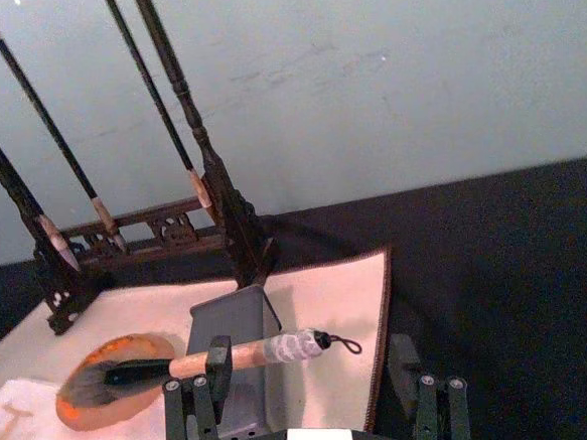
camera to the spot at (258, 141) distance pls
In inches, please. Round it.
20
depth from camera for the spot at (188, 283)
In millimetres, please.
460
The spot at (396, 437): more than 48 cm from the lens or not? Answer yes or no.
no
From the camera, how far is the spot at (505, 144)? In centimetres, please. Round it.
42
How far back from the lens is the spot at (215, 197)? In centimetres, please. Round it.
37
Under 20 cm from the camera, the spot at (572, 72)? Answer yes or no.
no
